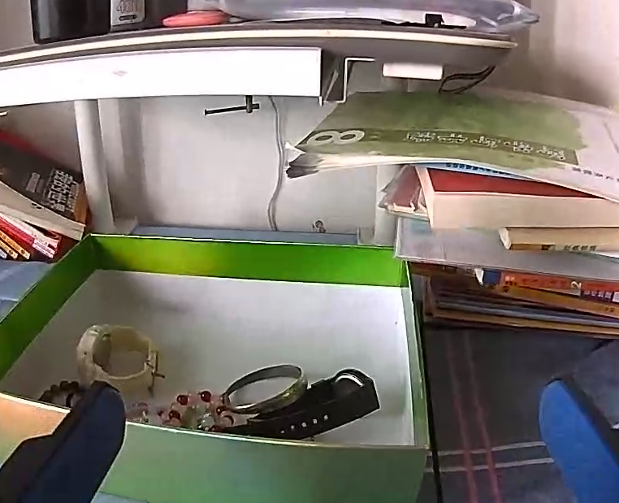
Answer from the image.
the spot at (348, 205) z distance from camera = 61.7 cm
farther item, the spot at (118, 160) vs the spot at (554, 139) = the spot at (118, 160)
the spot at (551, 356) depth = 35.2 cm
